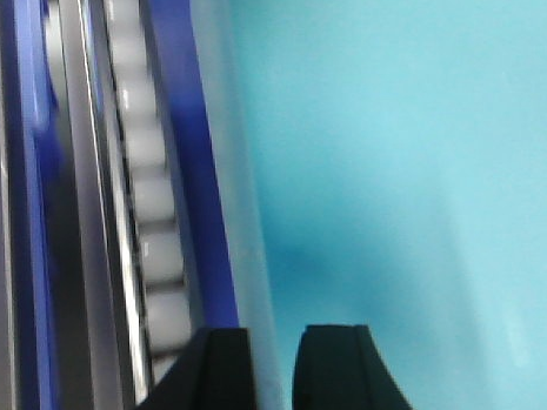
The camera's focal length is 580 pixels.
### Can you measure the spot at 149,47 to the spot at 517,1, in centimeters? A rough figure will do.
20

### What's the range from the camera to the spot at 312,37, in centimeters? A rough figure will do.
23

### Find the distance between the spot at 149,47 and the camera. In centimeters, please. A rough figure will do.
34

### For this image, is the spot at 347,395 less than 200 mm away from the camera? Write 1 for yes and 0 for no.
1

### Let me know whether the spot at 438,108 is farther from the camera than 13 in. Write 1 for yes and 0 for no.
0

